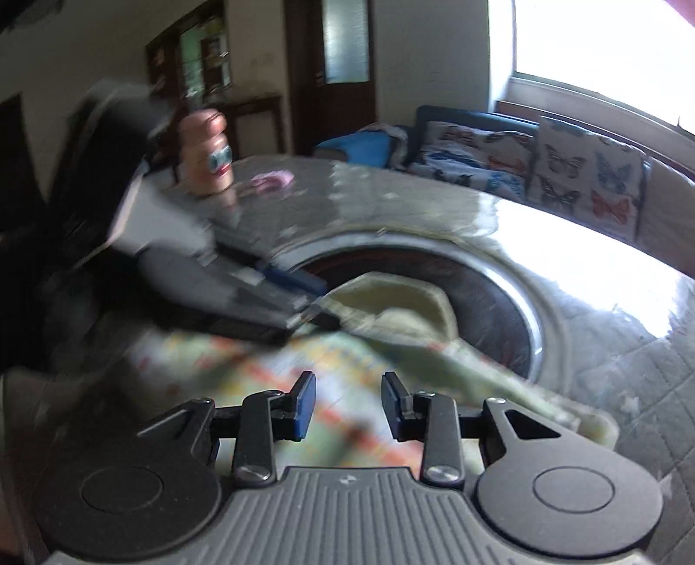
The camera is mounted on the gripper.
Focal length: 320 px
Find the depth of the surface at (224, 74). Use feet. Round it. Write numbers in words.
Nine feet
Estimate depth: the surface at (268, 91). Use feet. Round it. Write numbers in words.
Eight feet
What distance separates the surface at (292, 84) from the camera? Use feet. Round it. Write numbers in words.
Seven feet
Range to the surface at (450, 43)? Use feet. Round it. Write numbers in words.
Five feet
